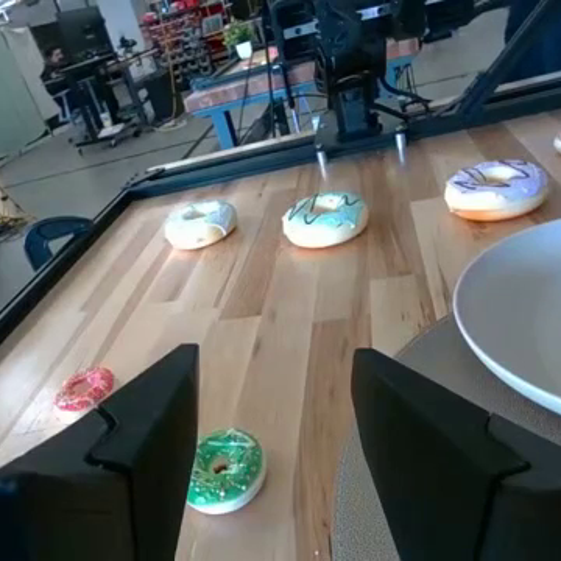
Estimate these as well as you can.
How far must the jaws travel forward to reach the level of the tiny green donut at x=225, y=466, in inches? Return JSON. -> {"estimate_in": 4.8}
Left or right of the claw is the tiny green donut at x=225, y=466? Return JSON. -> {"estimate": "left"}
